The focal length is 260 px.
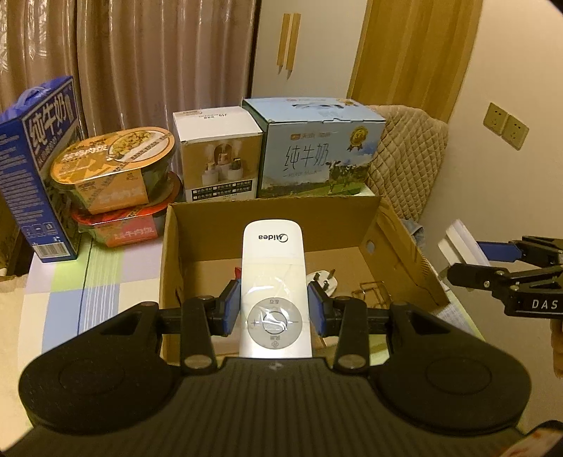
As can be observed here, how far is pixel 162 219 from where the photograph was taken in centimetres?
40.0

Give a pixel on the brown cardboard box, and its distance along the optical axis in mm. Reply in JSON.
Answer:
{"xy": [398, 246], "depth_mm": 368}

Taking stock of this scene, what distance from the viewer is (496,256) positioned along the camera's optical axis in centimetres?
18.7

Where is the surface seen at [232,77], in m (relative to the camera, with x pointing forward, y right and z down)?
(1.213, -0.227, -0.764)

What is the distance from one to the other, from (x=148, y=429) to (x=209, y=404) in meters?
0.015

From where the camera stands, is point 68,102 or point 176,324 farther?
point 68,102

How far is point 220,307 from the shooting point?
10.5cm

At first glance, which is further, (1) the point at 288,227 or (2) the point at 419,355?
(1) the point at 288,227

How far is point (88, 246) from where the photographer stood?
40.2 centimetres

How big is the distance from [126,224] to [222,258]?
0.170 m

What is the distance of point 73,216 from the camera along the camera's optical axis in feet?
1.090

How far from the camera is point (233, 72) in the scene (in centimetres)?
119.0

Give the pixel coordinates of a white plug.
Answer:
(326, 281)

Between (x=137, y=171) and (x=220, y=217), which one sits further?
(x=220, y=217)

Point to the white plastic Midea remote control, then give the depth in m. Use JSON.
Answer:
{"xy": [272, 281], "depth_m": 0.153}

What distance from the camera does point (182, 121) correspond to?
0.387 m

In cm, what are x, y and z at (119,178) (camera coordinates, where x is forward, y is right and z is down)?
(30.4, -20.9, -5.9)

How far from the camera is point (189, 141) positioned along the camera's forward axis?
35.8 cm

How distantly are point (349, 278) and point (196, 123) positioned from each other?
0.364 meters

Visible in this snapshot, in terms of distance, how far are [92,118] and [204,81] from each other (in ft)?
1.930
